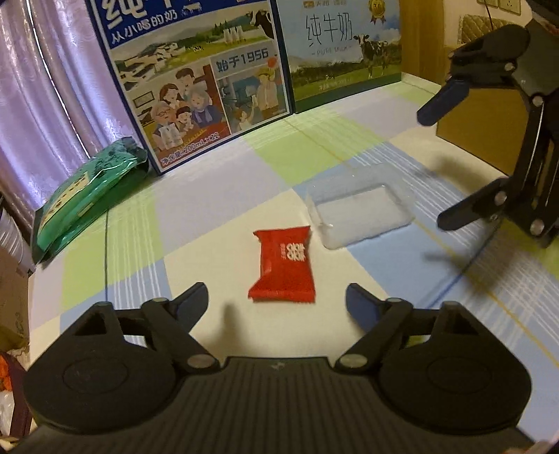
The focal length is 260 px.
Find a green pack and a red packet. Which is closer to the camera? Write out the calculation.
Green pack: pixel (109, 177), depth ≈ 27.8 cm
Red packet: pixel (286, 276), depth ≈ 18.1 cm
Compare the depths: 18.1 < 27.8
Closer: red packet
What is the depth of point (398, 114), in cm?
34.4
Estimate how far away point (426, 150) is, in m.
0.28
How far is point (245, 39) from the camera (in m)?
0.27
